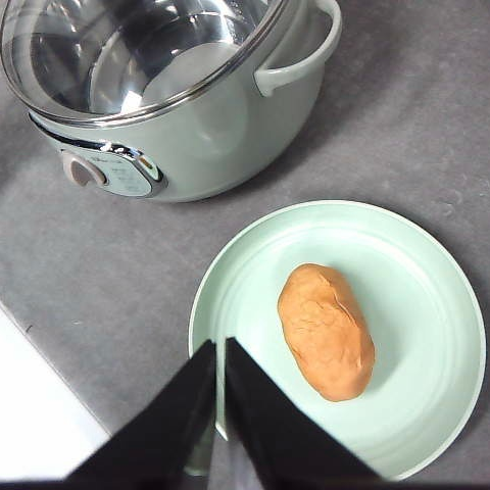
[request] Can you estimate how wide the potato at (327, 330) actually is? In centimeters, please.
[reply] 5.3 cm
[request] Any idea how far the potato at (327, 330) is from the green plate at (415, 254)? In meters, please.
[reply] Best guess: 0.092 m.
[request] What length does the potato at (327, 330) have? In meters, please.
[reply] My estimate is 0.092 m.
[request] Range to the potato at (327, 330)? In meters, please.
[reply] 0.298 m from the camera.
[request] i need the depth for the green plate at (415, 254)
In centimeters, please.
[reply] It's about 33.1 cm away.
